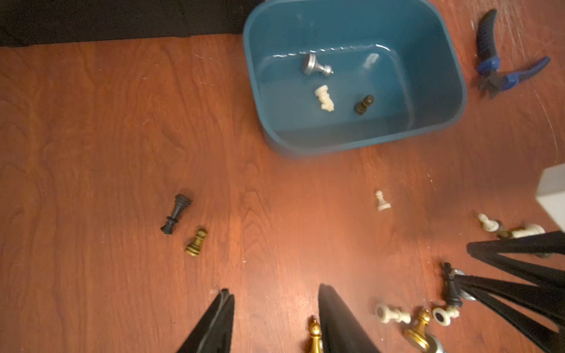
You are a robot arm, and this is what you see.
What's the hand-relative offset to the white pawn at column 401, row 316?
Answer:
15.0 centimetres right, 16.4 centimetres down and 8.2 centimetres forward, relative to the hand.
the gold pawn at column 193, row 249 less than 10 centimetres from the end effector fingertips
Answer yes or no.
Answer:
No
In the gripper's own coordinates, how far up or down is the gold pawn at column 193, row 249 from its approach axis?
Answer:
The TCP, moving up or down in the gripper's own frame to center on the gold pawn at column 193, row 249, needs to go 7.3 centimetres down.
